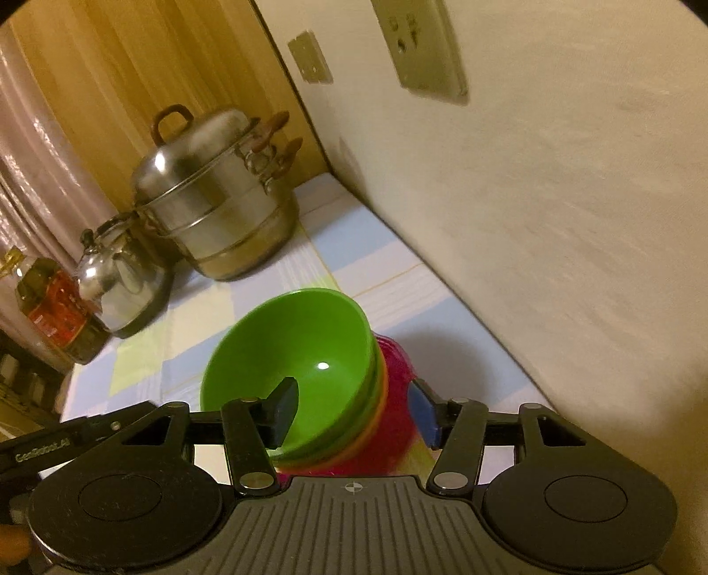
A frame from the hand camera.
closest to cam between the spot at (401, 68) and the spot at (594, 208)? The spot at (594, 208)
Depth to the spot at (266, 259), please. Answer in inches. 24.2 inches
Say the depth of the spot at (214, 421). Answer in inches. 3.4 inches
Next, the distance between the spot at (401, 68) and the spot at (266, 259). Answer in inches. 17.8 inches
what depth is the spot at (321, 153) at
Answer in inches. 30.5 inches
